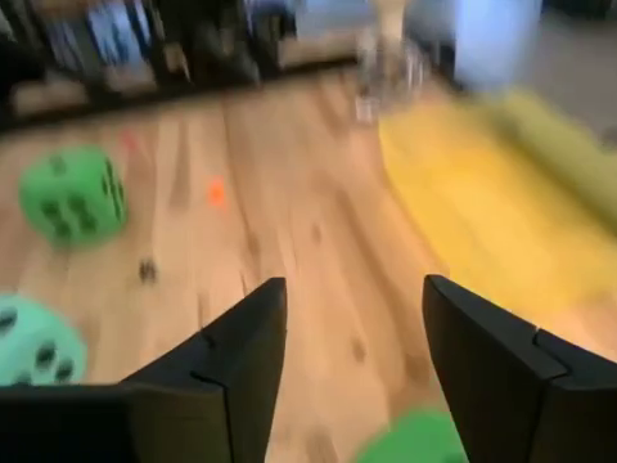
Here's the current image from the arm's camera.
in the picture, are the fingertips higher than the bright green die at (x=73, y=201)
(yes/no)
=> No.
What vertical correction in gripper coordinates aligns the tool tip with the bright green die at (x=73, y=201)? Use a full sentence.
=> The gripper's vertical error to the bright green die at (x=73, y=201), expressed in its own frame, is 0.065 m down.
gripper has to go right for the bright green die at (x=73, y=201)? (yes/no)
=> no
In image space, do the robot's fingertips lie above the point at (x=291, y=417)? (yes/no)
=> Yes.
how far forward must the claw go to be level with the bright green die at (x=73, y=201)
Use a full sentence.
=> The along-axis distance from the fingertips to the bright green die at (x=73, y=201) works out to 0.308 m.
